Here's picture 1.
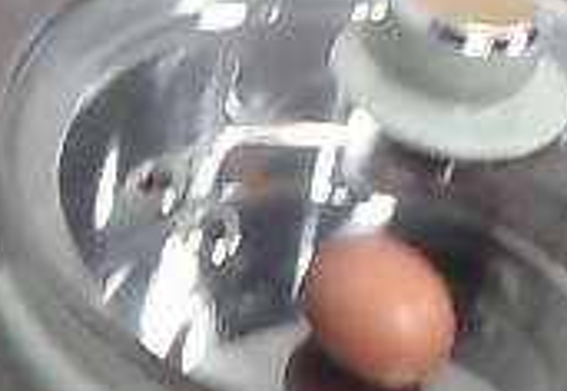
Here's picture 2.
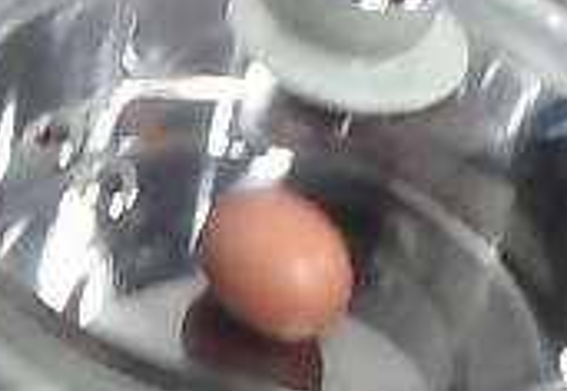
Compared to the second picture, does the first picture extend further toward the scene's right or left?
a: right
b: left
b
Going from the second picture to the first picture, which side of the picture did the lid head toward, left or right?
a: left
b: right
b
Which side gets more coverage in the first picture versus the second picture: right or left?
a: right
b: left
b
